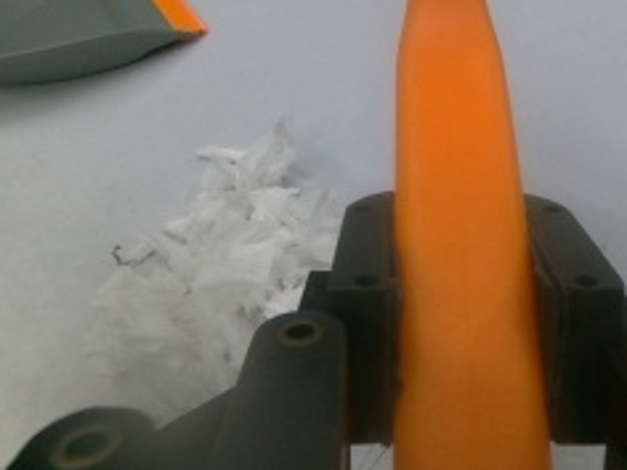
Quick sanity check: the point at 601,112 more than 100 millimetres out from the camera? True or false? true
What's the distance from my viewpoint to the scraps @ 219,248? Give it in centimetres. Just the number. 24.3
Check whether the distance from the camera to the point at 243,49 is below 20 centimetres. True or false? false
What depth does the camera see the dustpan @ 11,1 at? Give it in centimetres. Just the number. 40.0
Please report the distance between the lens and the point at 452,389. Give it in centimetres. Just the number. 7.8
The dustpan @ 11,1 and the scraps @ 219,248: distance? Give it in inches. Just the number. 10.7
